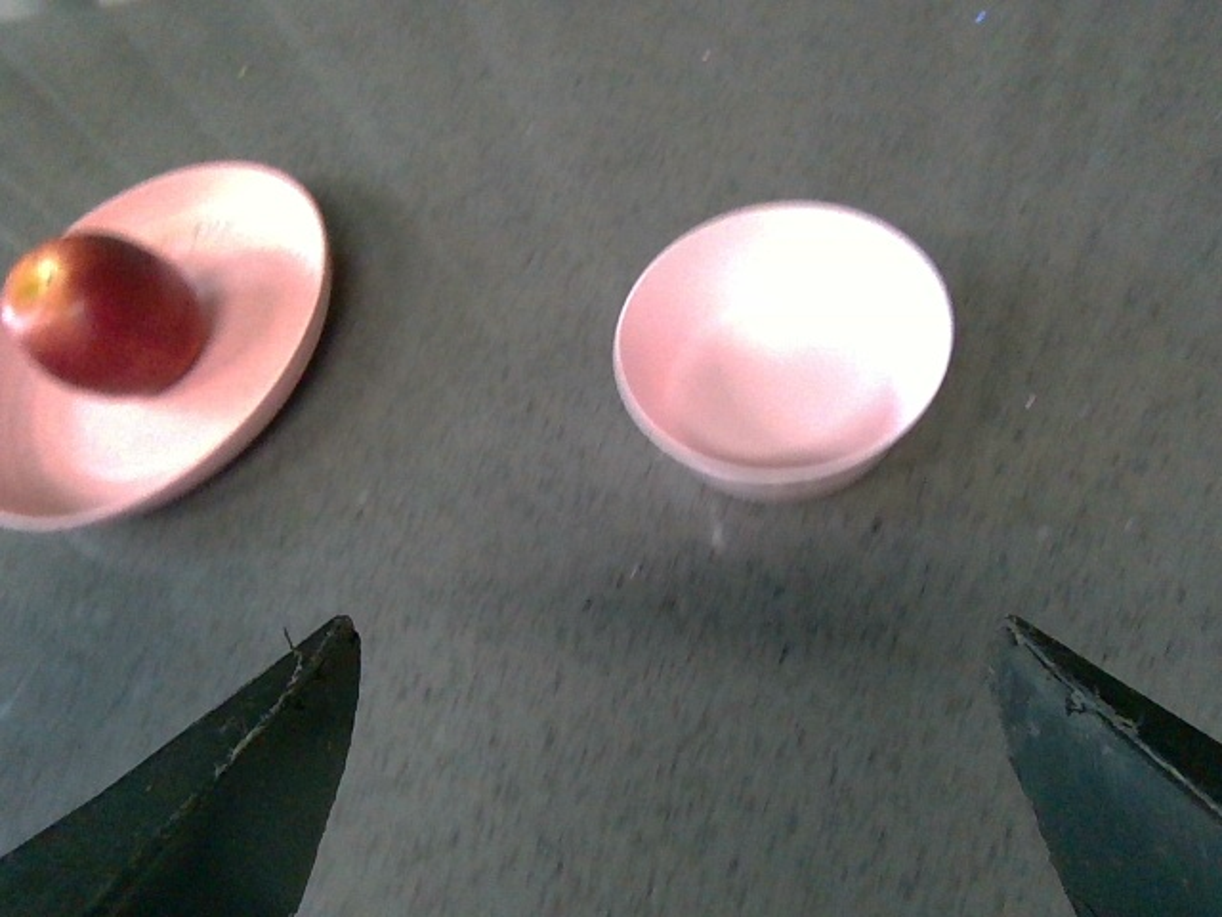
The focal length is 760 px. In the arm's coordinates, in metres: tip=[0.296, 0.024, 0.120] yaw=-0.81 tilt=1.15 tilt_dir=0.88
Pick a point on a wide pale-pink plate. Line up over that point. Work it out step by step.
Wide pale-pink plate: at (86, 457)
Where the gripper would land: (762, 845)
Offset right in the picture ≈ -0.311 m
Offset up in the picture ≈ 0.176 m
Picture right, in the arm's axes = (cos(yaw), sin(yaw)) = (cos(-0.81), sin(-0.81)) = (0.689, -0.724)
Picture up, in the arm's axes = (-sin(yaw), cos(yaw)) = (0.724, 0.689)
Move = offset right · picture right + offset up · picture up = -0.311 · (0.689, -0.724) + 0.176 · (0.724, 0.689) = (-0.087, 0.346) m
New position = tip + move = (0.296, 0.024) + (-0.087, 0.346) = (0.209, 0.370) m
Length of the move = √((-0.087)² + 0.346²) = 0.357 m
Lined up before the move (within 0.02 m)? 0.357 ≥ 0.02, so no
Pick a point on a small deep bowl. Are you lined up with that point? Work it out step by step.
Small deep bowl: at (787, 335)
Where the gripper would land: (762, 845)
Offset right in the picture ≈ 0.031 m
Offset up in the picture ≈ 0.187 m
Picture right, in the arm's axes = (cos(yaw), sin(yaw)) = (cos(-0.81), sin(-0.81)) = (0.689, -0.724)
Picture up, in the arm's axes = (-sin(yaw), cos(yaw)) = (0.724, 0.689)
Move = offset right · picture right + offset up · picture up = 0.031 · (0.689, -0.724) + 0.187 · (0.724, 0.689) = (0.157, 0.106) m
New position = tip + move = (0.296, 0.024) + (0.157, 0.106) = (0.453, 0.130) m
Length of the move = √(0.157² + 0.106²) = 0.189 m
Lined up (within 0.02 m)? 0.189 ≥ 0.02, so no
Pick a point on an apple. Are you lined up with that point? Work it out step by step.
Apple: at (104, 314)
Where the gripper would land: (762, 845)
Offset right in the picture ≈ -0.269 m
Offset up in the picture ≈ 0.212 m
Picture right, in the arm's axes = (cos(yaw), sin(yaw)) = (cos(-0.81), sin(-0.81)) = (0.689, -0.724)
Picture up, in the arm's axes = (-sin(yaw), cos(yaw)) = (0.724, 0.689)
Move = offset right · picture right + offset up · picture up = -0.269 · (0.689, -0.724) + 0.212 · (0.724, 0.689) = (-0.032, 0.341) m
New position = tip + move = (0.296, 0.024) + (-0.032, 0.341) = (0.264, 0.365) m
Length of the move = √((-0.032)² + 0.341²) = 0.342 m
Lined up (within 0.02 m)? 0.342 ≥ 0.02, so no
